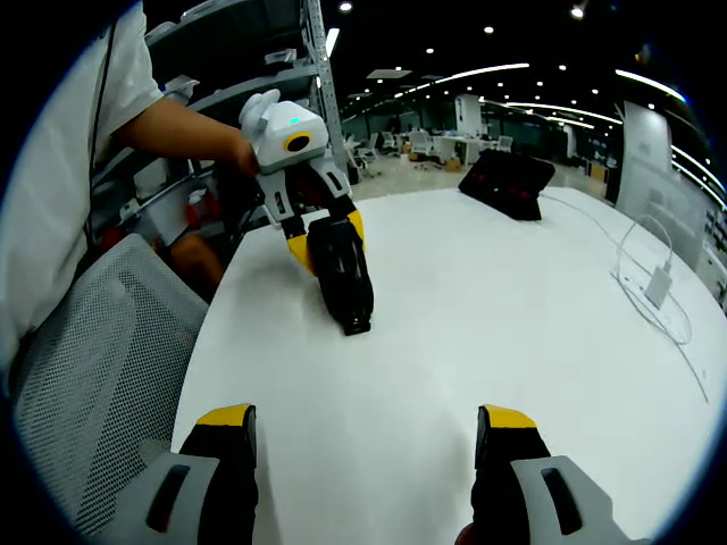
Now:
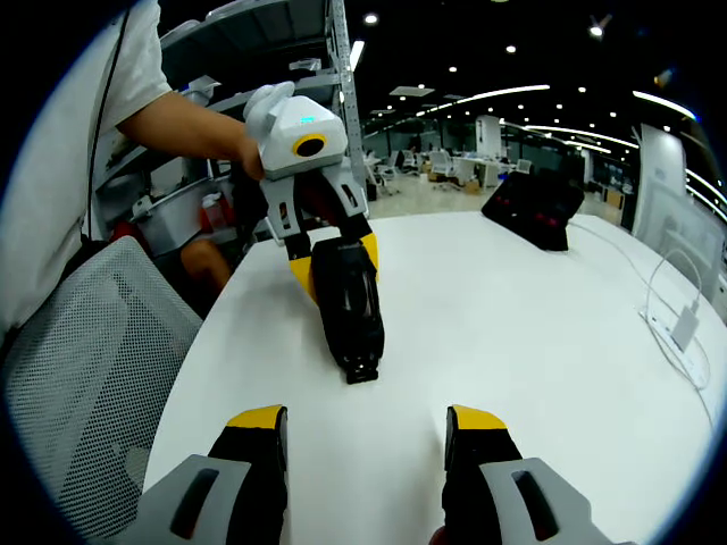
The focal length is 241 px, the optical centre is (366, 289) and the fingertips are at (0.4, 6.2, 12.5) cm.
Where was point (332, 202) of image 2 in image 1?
[319, 188]
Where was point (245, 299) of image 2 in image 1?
[246, 280]
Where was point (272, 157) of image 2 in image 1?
[266, 154]
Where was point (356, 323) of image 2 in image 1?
[348, 285]
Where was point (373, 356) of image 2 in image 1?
[365, 311]
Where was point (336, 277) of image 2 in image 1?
[330, 248]
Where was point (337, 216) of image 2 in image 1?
[325, 199]
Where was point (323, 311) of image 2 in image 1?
[320, 278]
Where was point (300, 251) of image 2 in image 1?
[295, 231]
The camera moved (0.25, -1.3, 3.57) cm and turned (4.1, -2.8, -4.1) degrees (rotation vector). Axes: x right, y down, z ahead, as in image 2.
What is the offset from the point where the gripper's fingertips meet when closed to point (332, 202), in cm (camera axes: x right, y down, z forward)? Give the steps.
In image 1: (319, 188)
Lens distortion: small
With the camera's turn undone = (319, 188) rotated by (-4.1, 2.8, 4.1) degrees = (339, 206)
Disparity in x = 339 - 332 = 7 px, too small to triangulate
Estimated depth: about 22.8 cm
Right of the camera: about -3.4 cm
Down from the camera: about -8.7 cm
Offset = (right, down, depth) - fingertips = (-3.4, -8.7, 22.8) - (0.4, 6.2, 12.5) = (-3.8, -14.9, 10.3) cm
Between the fingers? no
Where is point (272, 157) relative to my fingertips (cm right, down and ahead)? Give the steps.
In image 1: (266, 154)
Lens distortion: significant, but it mostly cancels in the depth
With the camera's turn undone = (266, 154) rotated by (-4.1, 2.8, 4.1) degrees = (292, 172)
Disparity in x = 292 - 272 = 20 px
Pixels from centre = 292 - 366 = -74 px
Depth = (focal length * move right - pixels from centre * move ahead) / disparity = (241 * 0.25 - (-74) * 3.57) / 20 = (60.25 - (-264.18)) / 20 = 324.43 / 20 = 16.2 cm
Right of the camera: about -7.6 cm
Down from the camera: about -10.7 cm
Offset = (right, down, depth) - fingertips = (-7.6, -10.7, 16.2) - (0.4, 6.2, 12.5) = (-8.0, -16.9, 3.7) cm
Between the fingers? no
